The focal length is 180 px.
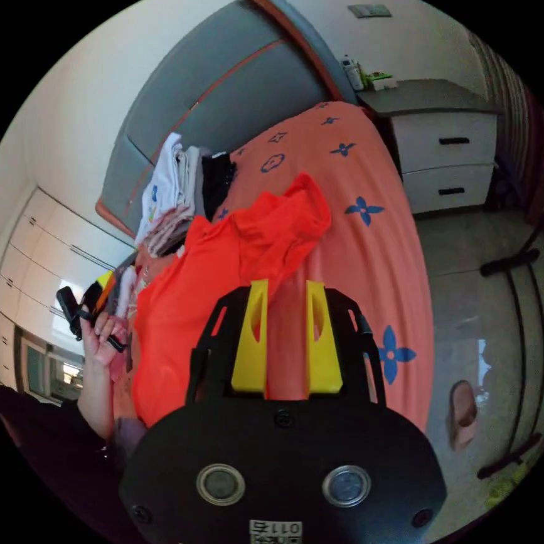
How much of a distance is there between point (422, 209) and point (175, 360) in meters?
0.95

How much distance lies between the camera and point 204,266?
354 millimetres

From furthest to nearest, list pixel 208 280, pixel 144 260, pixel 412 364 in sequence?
pixel 144 260 > pixel 208 280 > pixel 412 364

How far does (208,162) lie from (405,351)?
0.60 metres

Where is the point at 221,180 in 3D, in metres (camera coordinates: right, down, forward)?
(-0.150, -0.268, 0.470)

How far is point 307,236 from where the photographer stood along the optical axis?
8.45 inches

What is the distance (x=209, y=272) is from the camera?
34.0 cm

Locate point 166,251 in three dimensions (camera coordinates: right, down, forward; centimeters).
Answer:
(-37.7, -7.5, 56.7)

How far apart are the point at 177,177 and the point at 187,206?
8.6 cm

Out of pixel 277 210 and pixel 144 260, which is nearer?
pixel 277 210

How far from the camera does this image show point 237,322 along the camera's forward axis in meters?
0.09

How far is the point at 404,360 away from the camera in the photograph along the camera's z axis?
11.0 centimetres

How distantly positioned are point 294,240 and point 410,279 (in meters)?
0.14

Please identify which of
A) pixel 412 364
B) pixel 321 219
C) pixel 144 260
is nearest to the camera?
pixel 412 364

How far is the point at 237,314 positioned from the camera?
0.293 ft

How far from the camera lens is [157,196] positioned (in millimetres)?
413

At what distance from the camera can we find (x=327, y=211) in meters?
0.21

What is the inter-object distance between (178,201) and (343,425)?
474 mm

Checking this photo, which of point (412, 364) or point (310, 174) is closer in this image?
point (412, 364)

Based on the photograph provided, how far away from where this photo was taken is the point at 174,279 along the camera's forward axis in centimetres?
42.5

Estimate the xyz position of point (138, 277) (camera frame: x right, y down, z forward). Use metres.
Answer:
(-0.813, 0.021, 0.898)

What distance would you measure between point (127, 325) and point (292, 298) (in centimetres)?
91.1

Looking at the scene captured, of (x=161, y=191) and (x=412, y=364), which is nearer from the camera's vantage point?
(x=412, y=364)
